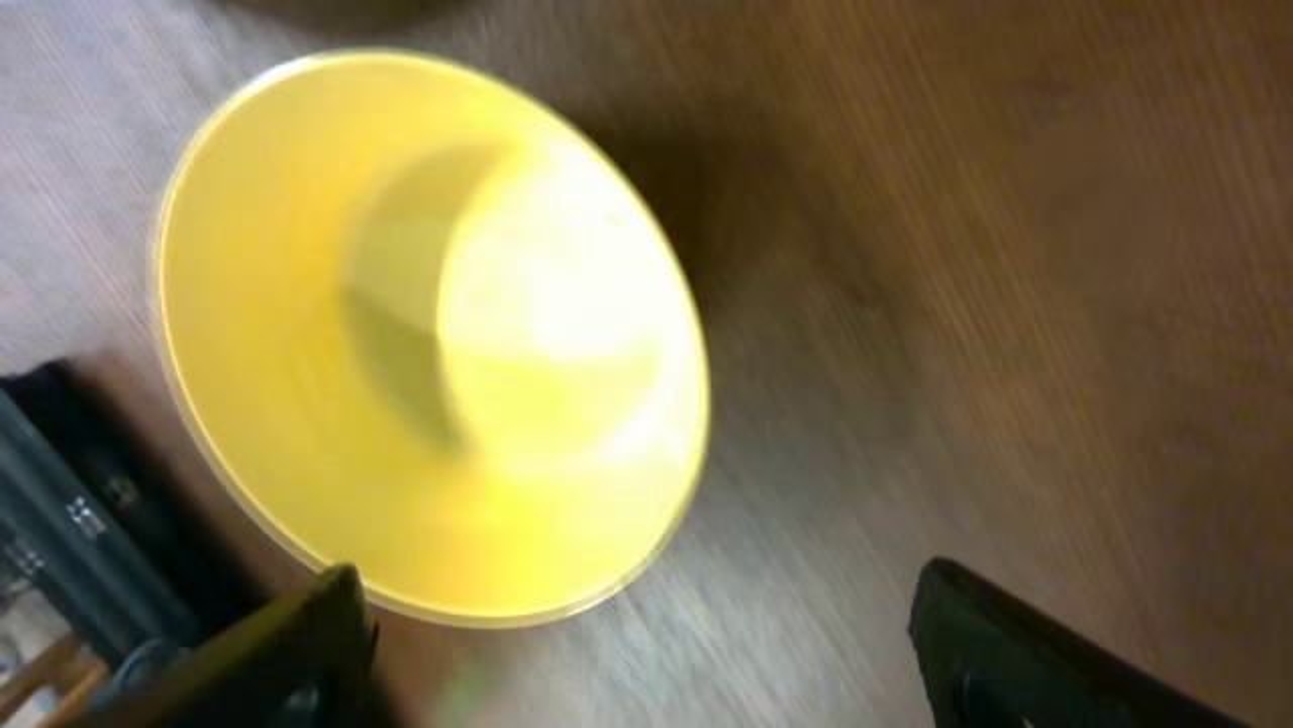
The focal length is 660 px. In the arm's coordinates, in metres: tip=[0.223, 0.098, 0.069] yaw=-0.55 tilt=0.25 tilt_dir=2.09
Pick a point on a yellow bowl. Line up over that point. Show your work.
Yellow bowl: at (433, 344)
Where the gripper would land: (713, 398)
Gap right in the image ≈ -0.076 m
Gap up in the image ≈ 0.010 m
Image right, in the arm's axes = (cos(yaw), sin(yaw)) = (cos(-0.55), sin(-0.55)) = (0.853, -0.523)
Image up, in the arm's axes = (-sin(yaw), cos(yaw)) = (0.523, 0.853)
Move = gap right × image right + gap up × image up = -0.076 × (0.853, -0.523) + 0.010 × (0.523, 0.853) = (-0.060, 0.048) m
Target = tip + move = (0.223, 0.098) + (-0.060, 0.048) = (0.163, 0.146) m
Length of the move = √((-0.060)² + 0.048²) = 0.077 m
Lined up before the move (within 0.02 m)? 0.077 ≥ 0.02, so no
